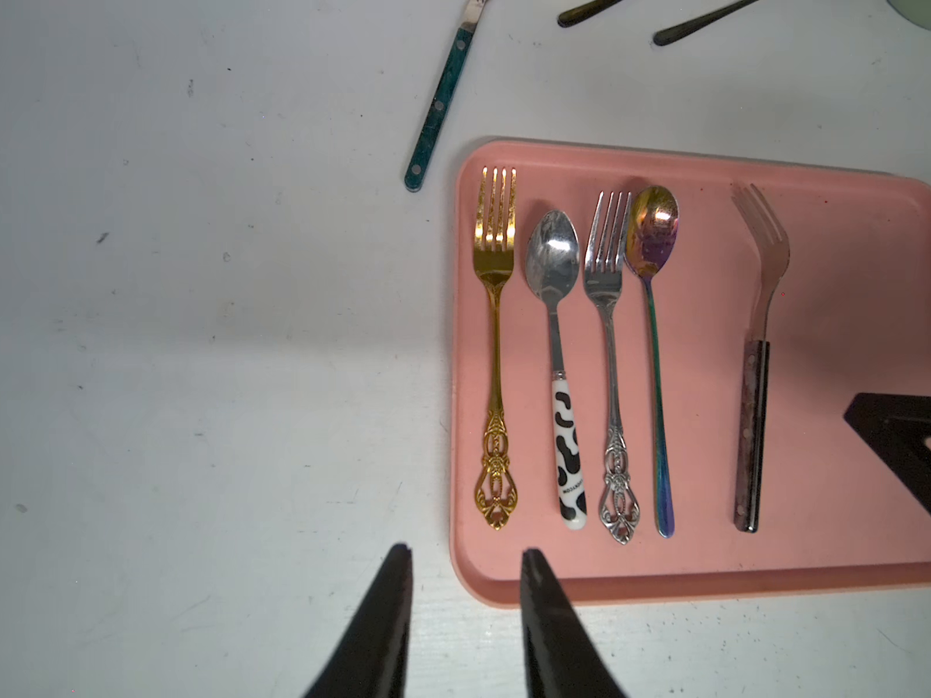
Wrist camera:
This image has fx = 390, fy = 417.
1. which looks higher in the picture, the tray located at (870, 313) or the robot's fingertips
The tray located at (870, 313) is higher in the picture.
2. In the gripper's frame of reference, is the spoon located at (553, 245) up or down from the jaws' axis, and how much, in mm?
Move the gripper 28 mm up.
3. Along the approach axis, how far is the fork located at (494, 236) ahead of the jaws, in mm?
About 189 mm, forward only.
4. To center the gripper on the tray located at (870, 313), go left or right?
For the tray located at (870, 313), it's right.
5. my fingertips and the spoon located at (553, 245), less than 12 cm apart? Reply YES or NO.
NO
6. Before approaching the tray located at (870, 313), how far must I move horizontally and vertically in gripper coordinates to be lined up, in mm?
It's 295 mm right and 25 mm down.
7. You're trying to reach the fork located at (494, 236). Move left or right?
Looks like right.
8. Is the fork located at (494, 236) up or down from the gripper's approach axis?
It's up.
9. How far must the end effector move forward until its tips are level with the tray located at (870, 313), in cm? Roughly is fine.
20 cm more.
